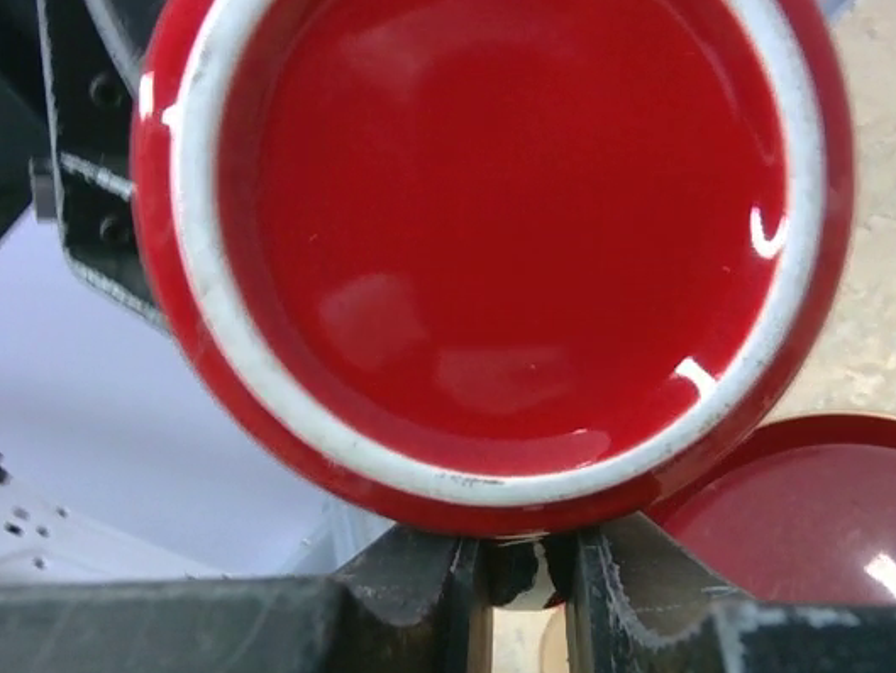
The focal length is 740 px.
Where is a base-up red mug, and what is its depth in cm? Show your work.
Pixel: (492, 156)
Endpoints: (139, 242), (846, 242)
Apparent size = 846 - 139 = 707 px
Physical size ≈ 7.9 cm
Depth = focal length * physical size / apparent size = 740 * 7.9 / 707 = 8.3 cm
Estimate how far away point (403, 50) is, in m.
0.08
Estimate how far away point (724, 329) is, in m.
0.09
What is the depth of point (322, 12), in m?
0.08
